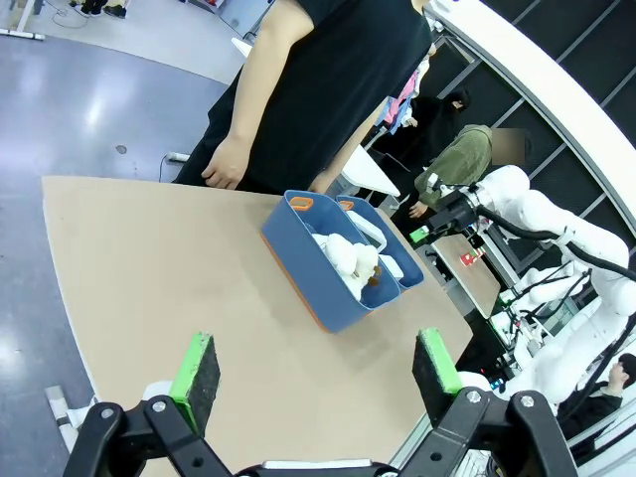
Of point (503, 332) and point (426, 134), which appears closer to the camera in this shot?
point (503, 332)

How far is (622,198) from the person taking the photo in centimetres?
320.7

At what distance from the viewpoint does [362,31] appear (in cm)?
69.6

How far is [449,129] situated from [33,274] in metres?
3.431

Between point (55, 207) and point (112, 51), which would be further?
point (112, 51)

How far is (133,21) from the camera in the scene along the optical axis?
291.3 cm

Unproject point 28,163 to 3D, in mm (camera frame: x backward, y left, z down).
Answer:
(-1274, 1361, -378)

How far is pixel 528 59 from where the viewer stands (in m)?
3.734

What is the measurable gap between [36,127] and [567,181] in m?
5.119

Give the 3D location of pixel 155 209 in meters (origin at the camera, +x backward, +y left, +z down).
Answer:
(-0.531, 0.257, -0.055)

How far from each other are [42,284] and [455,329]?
4.859 feet

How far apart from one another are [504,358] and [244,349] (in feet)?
6.295

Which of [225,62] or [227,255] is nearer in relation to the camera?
[227,255]

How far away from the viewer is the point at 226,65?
12.456 ft

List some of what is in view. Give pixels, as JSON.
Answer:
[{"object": "basket", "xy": [413, 278]}]

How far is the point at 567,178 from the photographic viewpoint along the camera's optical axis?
367.9 centimetres

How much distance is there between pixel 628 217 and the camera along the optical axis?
10.468ft

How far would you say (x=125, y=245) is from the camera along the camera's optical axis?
0.445 metres
